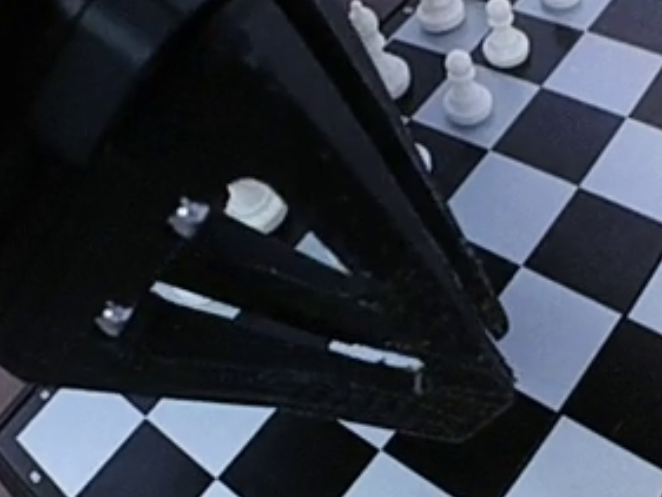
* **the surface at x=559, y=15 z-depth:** 27.2 cm
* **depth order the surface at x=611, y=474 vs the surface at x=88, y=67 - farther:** the surface at x=611, y=474
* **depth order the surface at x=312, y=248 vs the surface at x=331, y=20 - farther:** the surface at x=312, y=248
